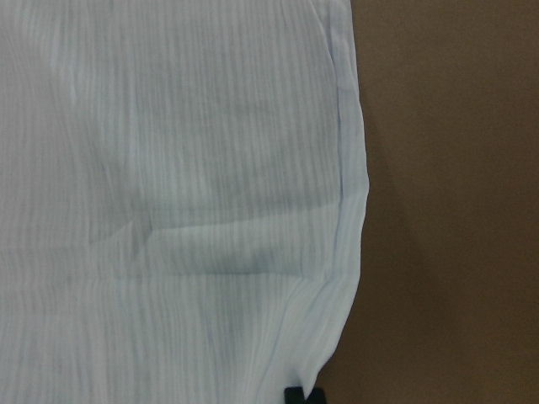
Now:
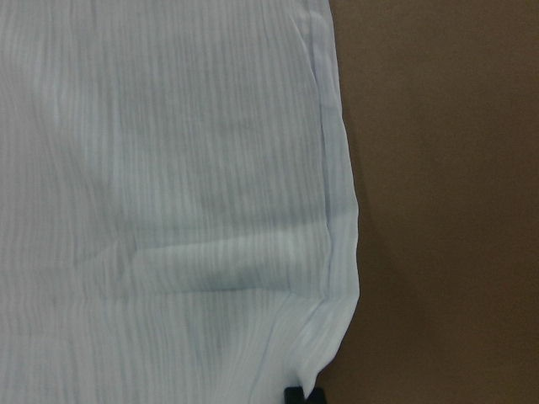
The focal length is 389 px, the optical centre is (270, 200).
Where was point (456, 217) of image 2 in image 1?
[472, 201]
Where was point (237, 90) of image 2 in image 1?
[254, 72]
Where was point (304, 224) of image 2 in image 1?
[319, 206]
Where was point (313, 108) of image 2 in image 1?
[330, 91]
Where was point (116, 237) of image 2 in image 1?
[131, 217]
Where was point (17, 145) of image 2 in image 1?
[33, 125]
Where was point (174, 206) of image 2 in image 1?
[190, 187]
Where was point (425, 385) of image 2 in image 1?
[439, 369]
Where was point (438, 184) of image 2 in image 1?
[454, 168]
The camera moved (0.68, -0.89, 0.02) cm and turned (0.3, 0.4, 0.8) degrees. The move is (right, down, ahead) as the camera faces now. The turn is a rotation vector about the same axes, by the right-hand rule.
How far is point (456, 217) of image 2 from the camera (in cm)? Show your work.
Match in image 1: (472, 201)
Lens distortion: small
Corrected for the turn = (472, 201) rotated by (-0.3, -0.4, -0.8) degrees = (469, 200)
Parallax in y = 200 - 217 = -17 px
Pixels from centre = 200 - 200 = 0 px
Depth = (focal length * move down - pixels from centre * move ahead) / parallax = (389 * (-0.89) - 0 * 0.02) / (-17) = (-346.21 - 0) / (-17) = -346.21 / (-17) = 20.4 cm
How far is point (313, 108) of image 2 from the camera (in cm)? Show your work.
Match in image 1: (330, 91)
Lens distortion: small
Corrected for the turn = (330, 91) rotated by (-0.3, -0.4, -0.8) degrees = (326, 92)
Parallax in y = 92 - 108 = -16 px
Pixels from centre = 92 - 200 = -108 px
Depth = (focal length * move down - pixels from centre * move ahead) / parallax = (389 * (-0.89) - (-108) * 0.02) / (-16) = (-346.21 - (-2.16)) / (-16) = -344.05 / (-16) = 21.5 cm
